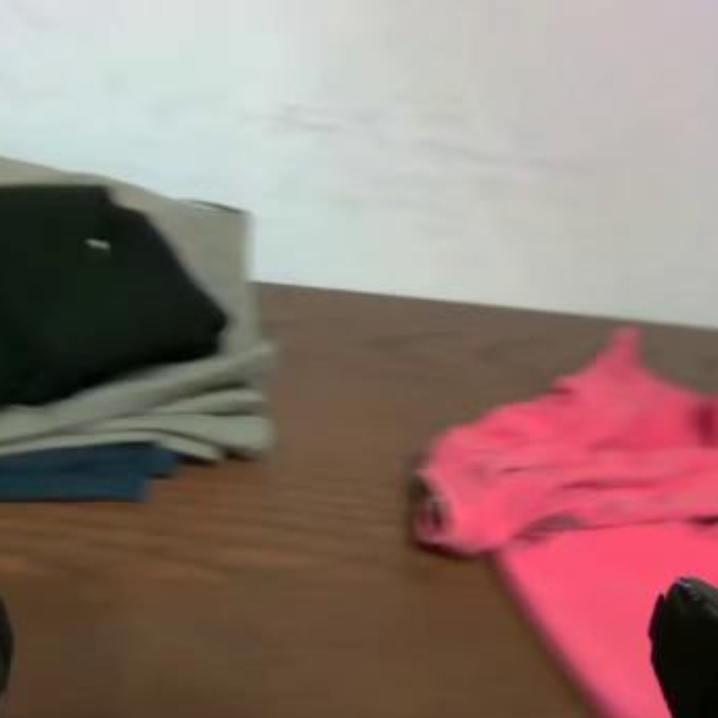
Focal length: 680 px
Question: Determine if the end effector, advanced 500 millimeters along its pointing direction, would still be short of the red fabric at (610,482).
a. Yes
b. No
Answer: b

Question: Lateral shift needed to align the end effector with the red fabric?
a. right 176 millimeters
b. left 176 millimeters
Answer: a

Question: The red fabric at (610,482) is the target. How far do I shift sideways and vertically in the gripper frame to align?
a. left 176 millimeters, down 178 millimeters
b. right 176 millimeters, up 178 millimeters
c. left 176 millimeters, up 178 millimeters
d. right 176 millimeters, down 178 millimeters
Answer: d

